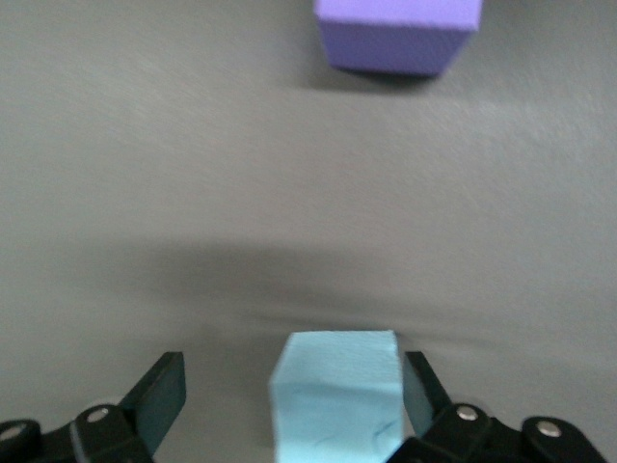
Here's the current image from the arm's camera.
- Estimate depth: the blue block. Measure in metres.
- 0.163 m
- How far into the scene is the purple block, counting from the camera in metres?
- 0.152 m
